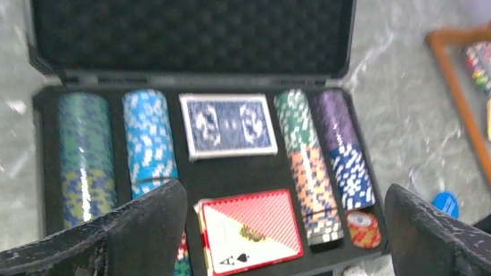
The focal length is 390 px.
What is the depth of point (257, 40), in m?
0.434
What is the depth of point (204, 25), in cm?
40.1
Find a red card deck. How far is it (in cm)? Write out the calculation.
Location: (249, 229)
Opposite edges: (203, 240), (295, 222)
Size in pixels = √((295 − 203)² + (240 − 222)²) = 94 px
True size ≈ 8.9 cm
Depth = focal length × true size ÷ size in pixels = 390 × 8.9 ÷ 94 = 36.9 cm
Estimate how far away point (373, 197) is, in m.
0.422
